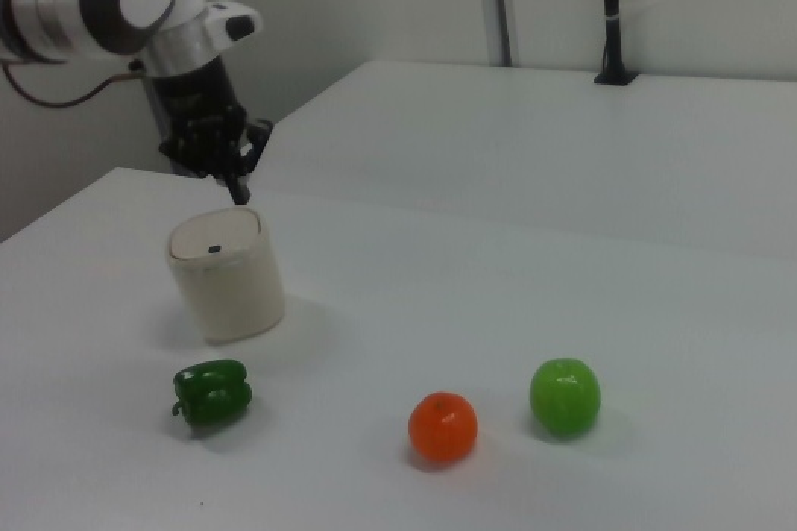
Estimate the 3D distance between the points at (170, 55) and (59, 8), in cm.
13.4
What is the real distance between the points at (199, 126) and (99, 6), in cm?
22.2
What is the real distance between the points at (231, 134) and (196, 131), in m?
0.037
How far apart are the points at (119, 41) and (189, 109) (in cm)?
14.8
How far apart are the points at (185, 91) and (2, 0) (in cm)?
18.7
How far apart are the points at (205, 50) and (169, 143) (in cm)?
13.9
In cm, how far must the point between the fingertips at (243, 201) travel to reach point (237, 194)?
1.9
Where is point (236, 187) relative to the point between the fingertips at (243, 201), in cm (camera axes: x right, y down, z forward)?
-0.2, -1.4, -2.5
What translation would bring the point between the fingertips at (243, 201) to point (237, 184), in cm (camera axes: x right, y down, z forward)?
0.0, -1.7, -2.7
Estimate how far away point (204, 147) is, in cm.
100.7
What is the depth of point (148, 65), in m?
0.920
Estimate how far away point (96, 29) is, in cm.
79.3
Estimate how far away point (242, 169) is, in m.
1.028
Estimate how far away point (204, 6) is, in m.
0.926
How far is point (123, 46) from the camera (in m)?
0.819
